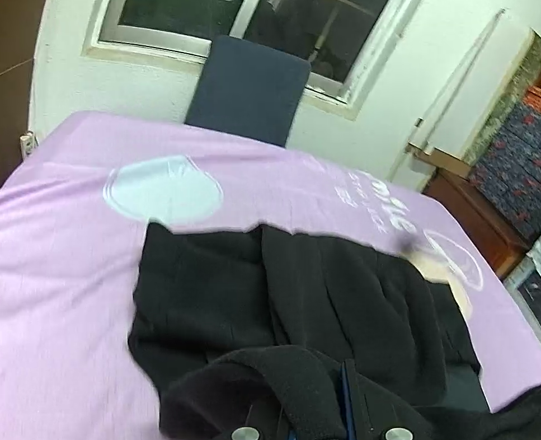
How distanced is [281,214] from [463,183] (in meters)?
1.30

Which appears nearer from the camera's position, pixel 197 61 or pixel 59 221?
pixel 59 221

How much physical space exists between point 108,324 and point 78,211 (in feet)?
0.53

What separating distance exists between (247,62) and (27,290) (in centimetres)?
111.7

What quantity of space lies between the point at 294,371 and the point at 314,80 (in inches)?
56.50

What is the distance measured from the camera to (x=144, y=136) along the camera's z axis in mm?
539

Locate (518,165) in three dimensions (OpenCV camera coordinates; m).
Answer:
(1.041, -0.283, 1.197)

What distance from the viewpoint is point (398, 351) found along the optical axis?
0.26 metres

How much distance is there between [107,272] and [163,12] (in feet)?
4.14

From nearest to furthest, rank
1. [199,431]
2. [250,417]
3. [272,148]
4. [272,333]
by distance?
[250,417] → [199,431] → [272,333] → [272,148]

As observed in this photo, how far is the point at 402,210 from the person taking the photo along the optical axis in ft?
2.17

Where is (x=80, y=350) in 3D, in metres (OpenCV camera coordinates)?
(-0.151, 0.092, 0.226)

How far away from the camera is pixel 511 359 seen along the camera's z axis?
393 mm

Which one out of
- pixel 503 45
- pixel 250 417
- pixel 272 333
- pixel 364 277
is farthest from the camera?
pixel 503 45

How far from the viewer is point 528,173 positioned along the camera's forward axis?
1.14 metres

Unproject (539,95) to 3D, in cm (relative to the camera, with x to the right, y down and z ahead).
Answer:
(115.8, -63.8, 114.3)

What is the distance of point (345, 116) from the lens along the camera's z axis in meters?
1.39

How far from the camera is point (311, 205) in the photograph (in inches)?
21.19

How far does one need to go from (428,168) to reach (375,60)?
571 mm

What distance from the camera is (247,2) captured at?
115.4 centimetres

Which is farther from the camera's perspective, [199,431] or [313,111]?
[313,111]

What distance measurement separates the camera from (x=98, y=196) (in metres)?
0.38

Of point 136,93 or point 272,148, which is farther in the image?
point 136,93
